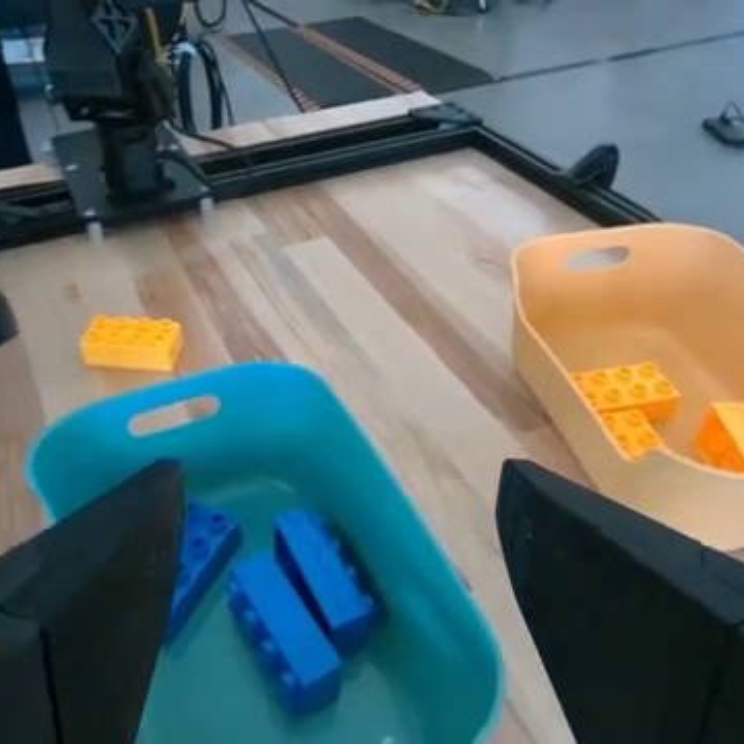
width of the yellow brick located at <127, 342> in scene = 35 mm.
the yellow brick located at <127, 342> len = 68 mm.
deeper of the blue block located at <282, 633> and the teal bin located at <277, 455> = The teal bin.
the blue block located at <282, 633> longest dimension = 69 mm.
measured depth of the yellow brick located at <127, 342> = 458 mm.
